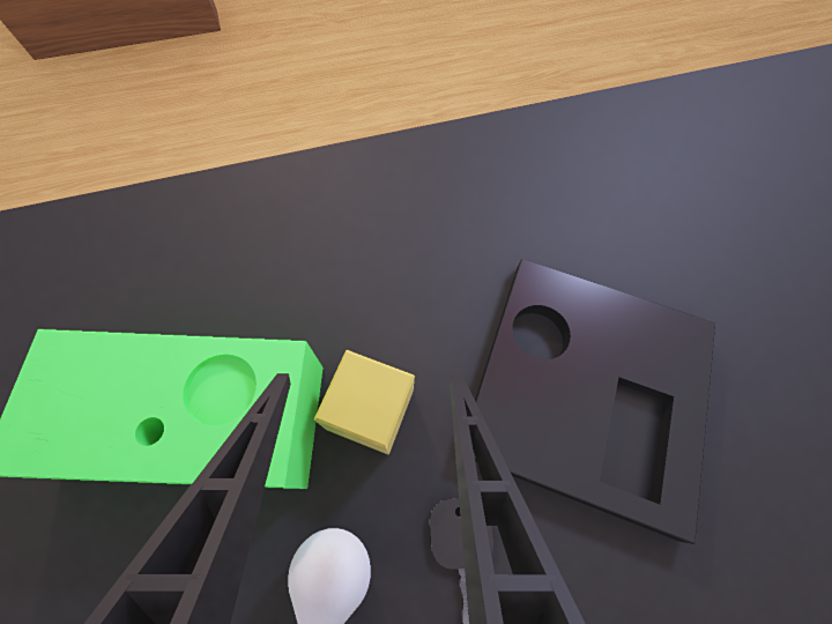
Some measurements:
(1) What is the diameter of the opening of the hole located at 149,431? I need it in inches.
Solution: 0.4
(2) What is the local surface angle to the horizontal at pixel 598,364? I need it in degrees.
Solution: 0
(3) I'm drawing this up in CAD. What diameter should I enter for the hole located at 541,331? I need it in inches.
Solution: 1.2
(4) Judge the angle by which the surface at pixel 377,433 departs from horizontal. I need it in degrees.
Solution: 1
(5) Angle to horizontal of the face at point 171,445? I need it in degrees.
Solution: 0
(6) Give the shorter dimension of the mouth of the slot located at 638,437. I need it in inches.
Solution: 1.1
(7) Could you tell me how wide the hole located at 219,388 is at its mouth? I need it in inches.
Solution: 1.1
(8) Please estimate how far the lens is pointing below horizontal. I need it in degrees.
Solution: 67
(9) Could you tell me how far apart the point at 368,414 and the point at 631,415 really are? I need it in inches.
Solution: 5.1
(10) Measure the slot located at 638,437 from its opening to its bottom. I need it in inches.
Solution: 0.3
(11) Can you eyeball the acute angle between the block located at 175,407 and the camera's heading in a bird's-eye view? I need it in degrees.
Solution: 88
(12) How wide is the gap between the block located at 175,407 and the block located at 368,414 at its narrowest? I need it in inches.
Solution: 0.2
